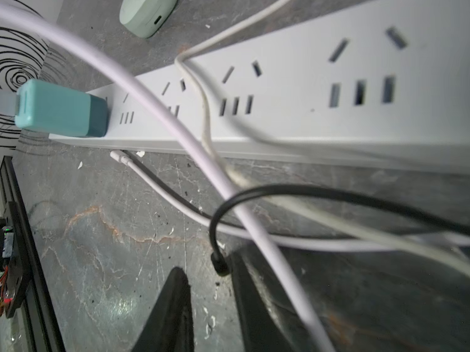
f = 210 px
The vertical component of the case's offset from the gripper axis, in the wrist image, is 12.4 centimeters up.
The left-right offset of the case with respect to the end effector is 5.5 centimeters left.
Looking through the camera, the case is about 17.8 centimeters away.
